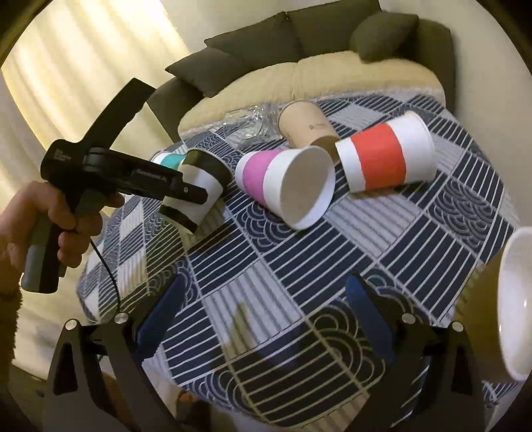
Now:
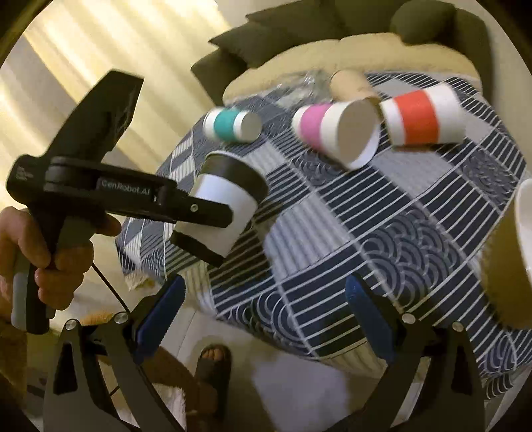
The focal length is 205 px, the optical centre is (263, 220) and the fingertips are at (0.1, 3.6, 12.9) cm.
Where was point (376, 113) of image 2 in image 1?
[331, 155]
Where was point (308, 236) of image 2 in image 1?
[255, 312]
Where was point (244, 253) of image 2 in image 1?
[192, 326]
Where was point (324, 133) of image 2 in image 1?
[266, 191]
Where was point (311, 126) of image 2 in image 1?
[254, 179]
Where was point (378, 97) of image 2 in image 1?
[334, 133]
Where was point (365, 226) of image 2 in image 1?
[319, 297]
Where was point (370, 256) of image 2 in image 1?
[323, 334]
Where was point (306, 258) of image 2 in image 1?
[254, 336]
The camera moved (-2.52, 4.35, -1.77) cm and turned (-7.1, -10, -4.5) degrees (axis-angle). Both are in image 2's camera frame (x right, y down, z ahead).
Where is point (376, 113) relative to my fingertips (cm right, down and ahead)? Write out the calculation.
Match in image 1: (331, 155)
Lens distortion: too large to triangulate
Depth ≈ 17.8 cm
Right of the camera ≈ 12.6 cm
Down from the camera ≈ -12.0 cm
Offset = (right, down, depth) − fingertips = (12.6, -12.0, 17.8) − (0.1, 3.6, 12.9) = (12.5, -15.6, 4.9) cm
Would closing now pinch that exact spot? no
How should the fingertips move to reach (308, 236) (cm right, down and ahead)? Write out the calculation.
Match in image 1: (255, 312)
Lens distortion: too large to triangulate
Depth ≈ 18.9 cm
Right of the camera = (x − centre x) × depth / focal length = (308 − 263) × 18.9 / 205 = 4.1 cm
Down from the camera = (y − centre y) × depth / focal length = (236 − 220) × 18.9 / 205 = 1.5 cm
Offset = (right, down, depth) − fingertips = (4.1, 1.5, 18.9) − (0.1, 3.6, 12.9) = (4.0, -2.1, 6.0) cm
Would closing now pinch that exact spot? no
